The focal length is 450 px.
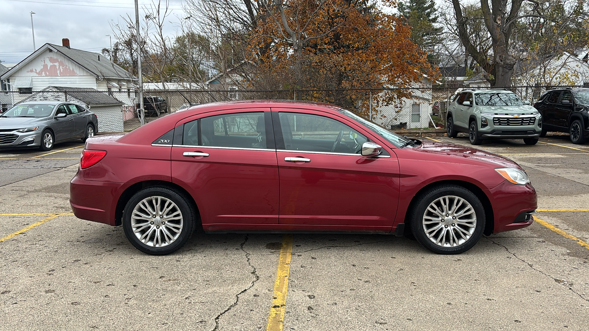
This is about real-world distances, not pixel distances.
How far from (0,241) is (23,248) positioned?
47 centimetres

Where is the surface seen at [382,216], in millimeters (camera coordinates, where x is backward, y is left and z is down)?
(-4496, -886, 511)

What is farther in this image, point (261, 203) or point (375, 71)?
point (375, 71)

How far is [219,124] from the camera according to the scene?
463 centimetres

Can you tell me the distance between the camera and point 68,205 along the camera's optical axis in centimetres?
687

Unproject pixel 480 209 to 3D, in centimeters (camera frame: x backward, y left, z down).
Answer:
(-444, -185, 43)

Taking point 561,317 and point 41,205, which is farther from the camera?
point 41,205

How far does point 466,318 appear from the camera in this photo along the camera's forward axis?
10.8 feet

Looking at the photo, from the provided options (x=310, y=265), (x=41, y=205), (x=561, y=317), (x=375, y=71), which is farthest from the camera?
(x=375, y=71)

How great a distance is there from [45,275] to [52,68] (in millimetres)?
36346

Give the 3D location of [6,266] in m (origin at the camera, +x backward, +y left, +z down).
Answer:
(-4.34, 2.81, 0.99)

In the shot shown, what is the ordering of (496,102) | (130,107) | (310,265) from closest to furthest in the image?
(310,265) → (496,102) → (130,107)

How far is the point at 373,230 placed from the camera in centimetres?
457

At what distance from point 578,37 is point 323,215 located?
988 inches

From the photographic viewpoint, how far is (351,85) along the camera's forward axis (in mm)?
17688

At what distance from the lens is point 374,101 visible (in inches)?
724

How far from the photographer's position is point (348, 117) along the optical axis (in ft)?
15.3

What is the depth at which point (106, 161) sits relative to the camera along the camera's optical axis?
4.56 m

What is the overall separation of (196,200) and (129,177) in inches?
27.8

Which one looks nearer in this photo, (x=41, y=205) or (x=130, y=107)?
(x=41, y=205)

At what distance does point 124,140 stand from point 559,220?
5.41 metres

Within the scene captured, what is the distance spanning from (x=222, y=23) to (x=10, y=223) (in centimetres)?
1617

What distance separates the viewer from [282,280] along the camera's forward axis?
3988mm
